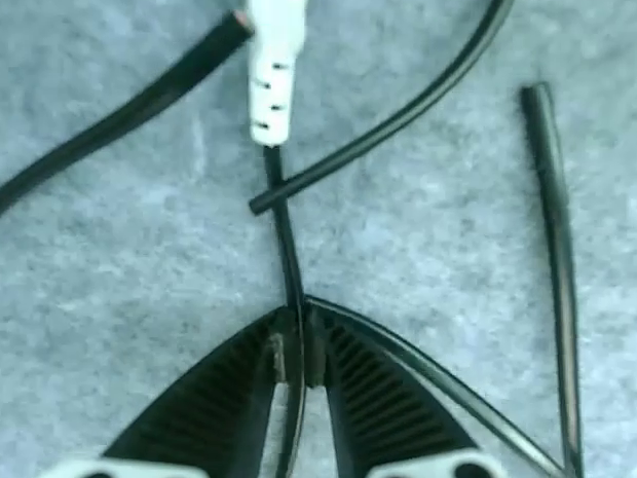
[request] Depth estimate for point column 261, row 291, please.
1: 3.0 in
2: 4.5 in
[reply] 2
[request] Could you estimate how far point column 90, row 215 is from the camera?
1: 4.2 in
2: 2.6 in
3: 6.9 in
[reply] 1
[request] Depth reading at point column 147, row 240?
1: 4.3 in
2: 2.2 in
[reply] 1
